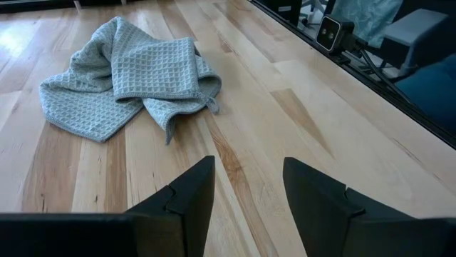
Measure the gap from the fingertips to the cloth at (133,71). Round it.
I estimate 24 centimetres.
